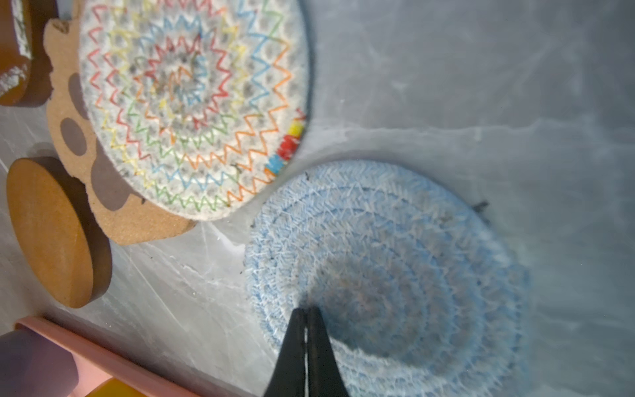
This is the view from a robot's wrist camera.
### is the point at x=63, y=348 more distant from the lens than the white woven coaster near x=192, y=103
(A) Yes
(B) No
A

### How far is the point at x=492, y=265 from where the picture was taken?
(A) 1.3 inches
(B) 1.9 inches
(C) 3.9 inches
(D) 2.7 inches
D

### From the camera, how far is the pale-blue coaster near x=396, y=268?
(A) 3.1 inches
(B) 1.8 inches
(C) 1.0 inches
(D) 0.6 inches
A

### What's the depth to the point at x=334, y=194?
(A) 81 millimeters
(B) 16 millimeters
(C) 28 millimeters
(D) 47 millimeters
A

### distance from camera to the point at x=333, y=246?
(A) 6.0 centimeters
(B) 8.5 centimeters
B

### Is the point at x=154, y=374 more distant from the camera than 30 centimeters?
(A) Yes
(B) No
B

